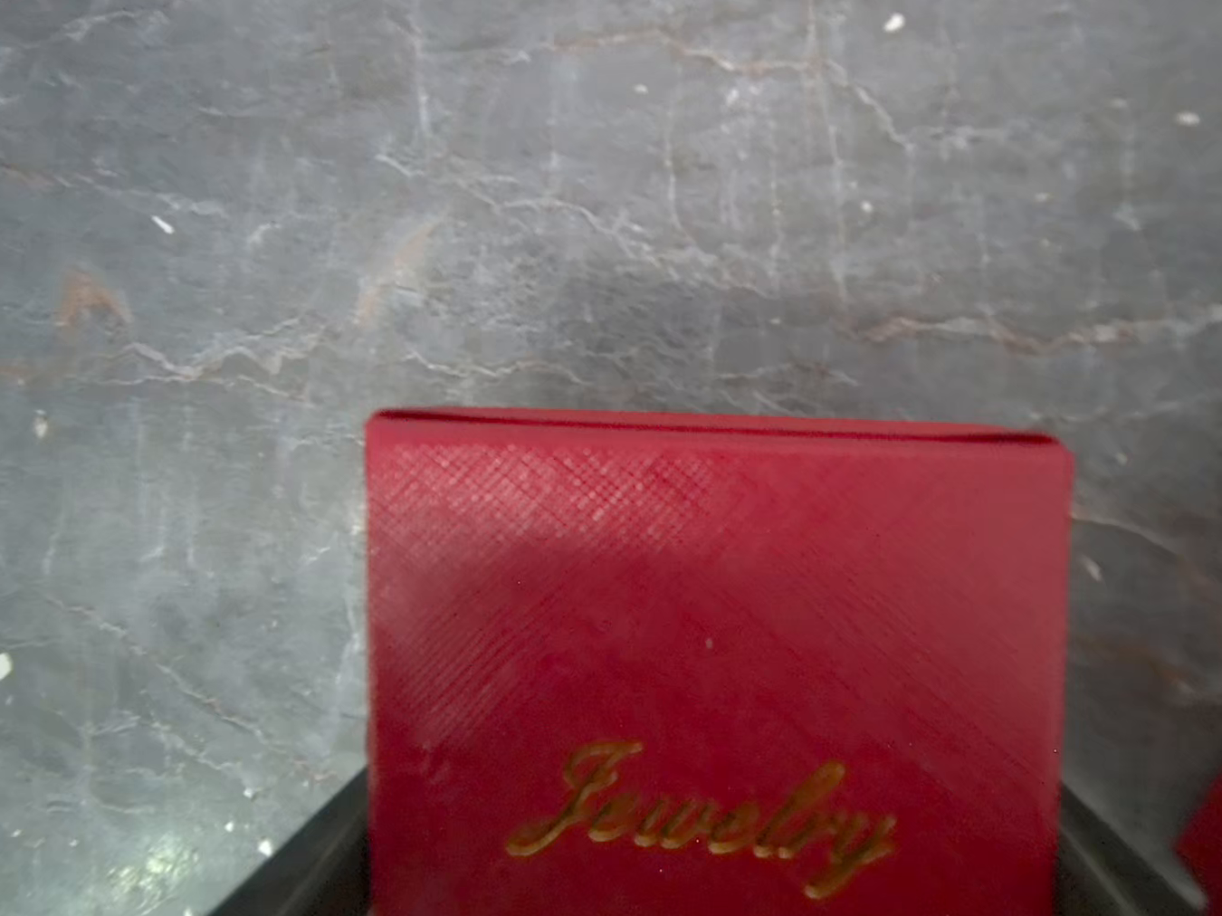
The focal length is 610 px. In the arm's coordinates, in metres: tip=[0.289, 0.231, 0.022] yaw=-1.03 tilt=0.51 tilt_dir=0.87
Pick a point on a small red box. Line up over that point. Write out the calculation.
Small red box: pixel (716, 633)
Where the gripper would land: (699, 767)
Error right in the image ≈ 0.007 m
Error up in the image ≈ 0.029 m
Image right, in the arm's axes = (cos(yaw), sin(yaw)) = (cos(-1.03), sin(-1.03)) = (0.515, -0.857)
Image up, in the arm's axes = (-sin(yaw), cos(yaw)) = (0.857, 0.515)
Move = error right · image right + error up · image up = 0.007 · (0.515, -0.857) + 0.029 · (0.857, 0.515) = (0.028, 0.009) m
Target = tip + move = (0.289, 0.231) + (0.028, 0.009) = (0.317, 0.240) m
Distance to move = √(0.028² + 0.009²) = 0.029 m
Lined up already (within 0.02 m)? 0.029 ≥ 0.02, so no
